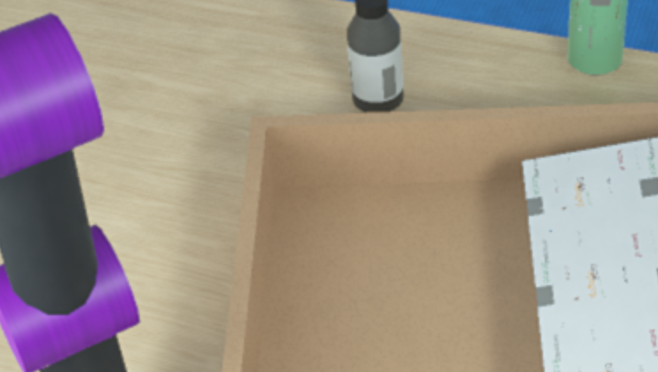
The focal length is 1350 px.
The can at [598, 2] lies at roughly 1.2 meters from the camera.
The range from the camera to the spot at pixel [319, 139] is 1.2 meters.
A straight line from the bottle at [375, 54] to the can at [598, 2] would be 0.2 meters long.
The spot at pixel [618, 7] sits 1.2 meters from the camera.
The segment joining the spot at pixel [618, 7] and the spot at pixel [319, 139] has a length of 0.3 meters.
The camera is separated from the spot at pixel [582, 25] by 1.2 meters.
